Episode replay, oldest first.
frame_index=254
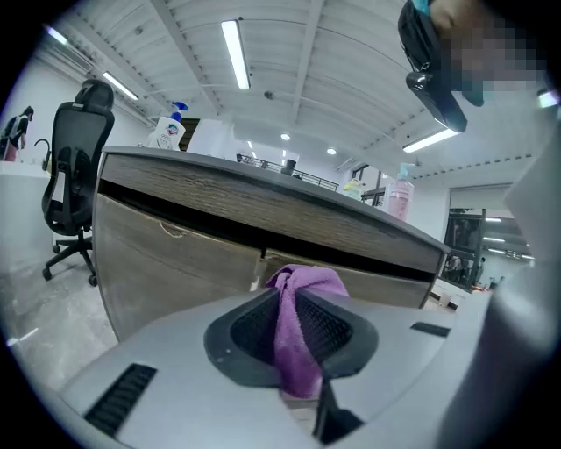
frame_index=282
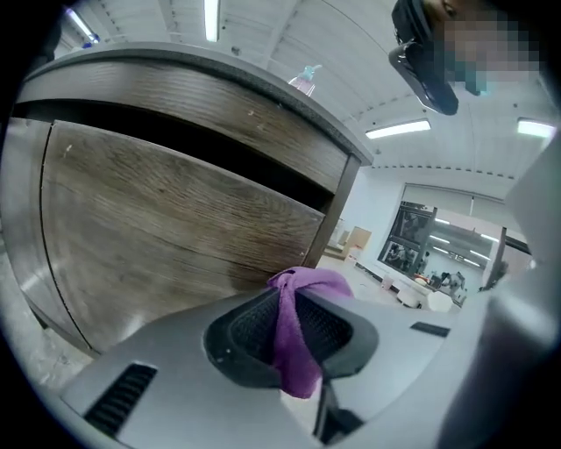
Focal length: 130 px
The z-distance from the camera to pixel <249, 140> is 3.6 in.
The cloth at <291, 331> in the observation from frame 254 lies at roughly 3.8 in from the camera.
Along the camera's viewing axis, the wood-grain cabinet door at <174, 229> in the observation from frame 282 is 3.6 in out.
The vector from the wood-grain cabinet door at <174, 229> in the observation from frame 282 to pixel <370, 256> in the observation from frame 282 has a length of 152.1 in.
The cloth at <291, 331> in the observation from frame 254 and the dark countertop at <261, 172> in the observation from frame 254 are 6.4 in apart.
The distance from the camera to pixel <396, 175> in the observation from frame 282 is 111.6 in.
